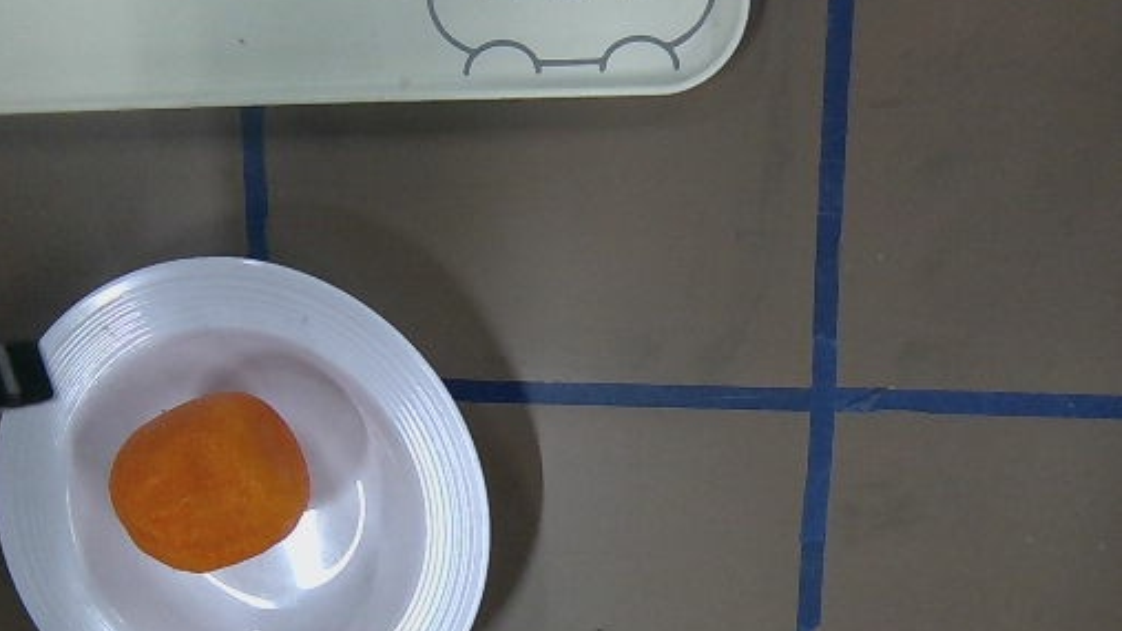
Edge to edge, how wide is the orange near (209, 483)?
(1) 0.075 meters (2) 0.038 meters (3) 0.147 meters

1

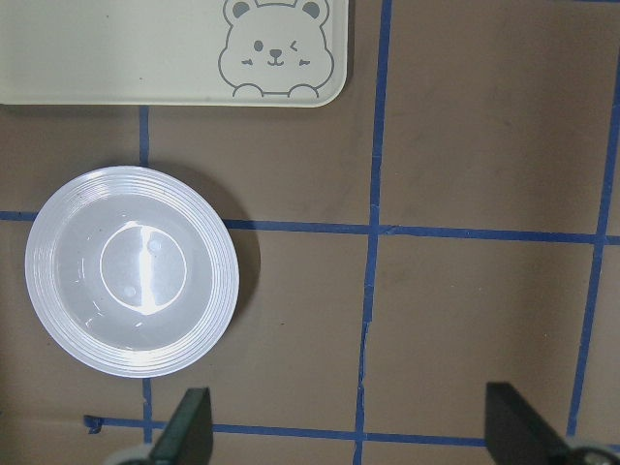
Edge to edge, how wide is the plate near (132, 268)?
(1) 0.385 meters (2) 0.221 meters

2

